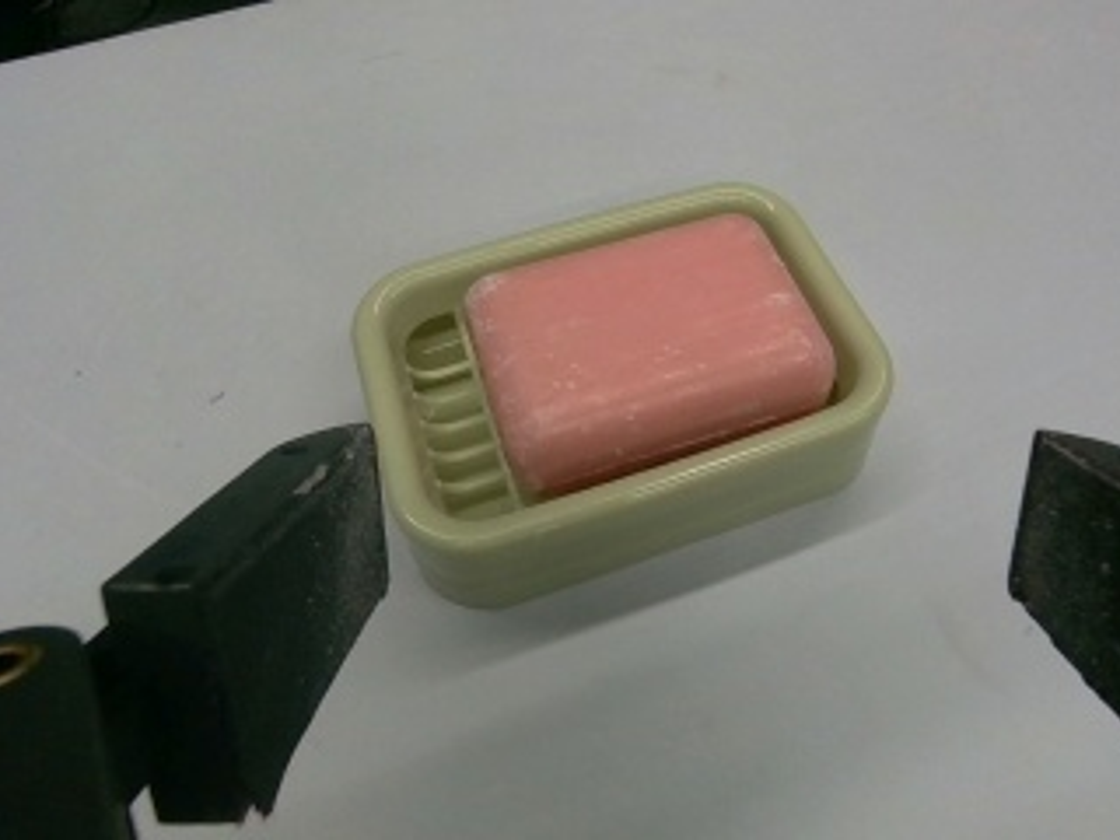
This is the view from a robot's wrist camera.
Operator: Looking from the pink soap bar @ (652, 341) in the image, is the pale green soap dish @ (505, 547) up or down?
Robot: down
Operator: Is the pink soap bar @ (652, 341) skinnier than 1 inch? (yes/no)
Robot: No
